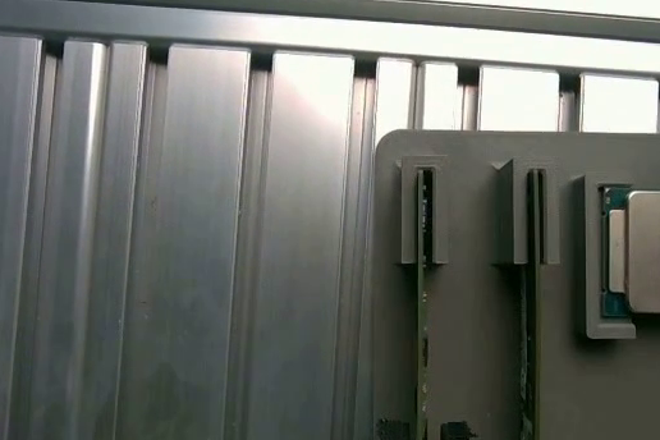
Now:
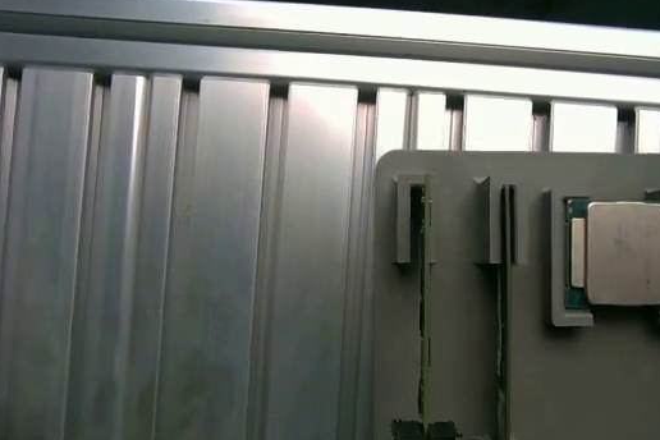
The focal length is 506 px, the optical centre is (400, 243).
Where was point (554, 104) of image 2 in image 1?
[585, 77]
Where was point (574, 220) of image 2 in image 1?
[613, 212]
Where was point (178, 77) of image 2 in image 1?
[142, 44]
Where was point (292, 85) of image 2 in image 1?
[277, 53]
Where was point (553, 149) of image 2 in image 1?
[584, 129]
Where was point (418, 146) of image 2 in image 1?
[425, 126]
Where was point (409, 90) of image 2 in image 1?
[415, 60]
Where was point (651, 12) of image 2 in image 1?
out of view
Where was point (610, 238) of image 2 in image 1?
[656, 233]
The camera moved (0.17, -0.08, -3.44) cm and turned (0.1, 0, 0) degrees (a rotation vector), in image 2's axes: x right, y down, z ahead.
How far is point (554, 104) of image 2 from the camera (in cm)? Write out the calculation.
In image 1: (585, 77)
Lens distortion: small
Without the rotation = (585, 77) rotated by (-0.1, 0, 0) degrees = (585, 78)
Disparity in x = 585 - 554 = 31 px
Pixels from centre = 585 - 400 = 185 px
Depth = (focal length * move right - pixels from centre * move ahead) / disparity = (506 * 0.17 - 185 * (-3.44)) / 31 = (86.02 - (-636.4)) / 31 = 722.42 / 31 = 23.3 cm
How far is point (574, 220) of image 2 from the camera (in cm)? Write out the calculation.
In image 1: (613, 212)
Lens distortion: small
Without the rotation = (613, 212) rotated by (-0.1, 0, 0) degrees = (613, 213)
Disparity in x = 613 - 574 = 39 px
Pixels from centre = 613 - 400 = 213 px
Depth = (focal length * move right - pixels from centre * move ahead) / disparity = (506 * 0.17 - 213 * (-3.44)) / 39 = (86.02 - (-732.72)) / 39 = 818.74 / 39 = 21.0 cm
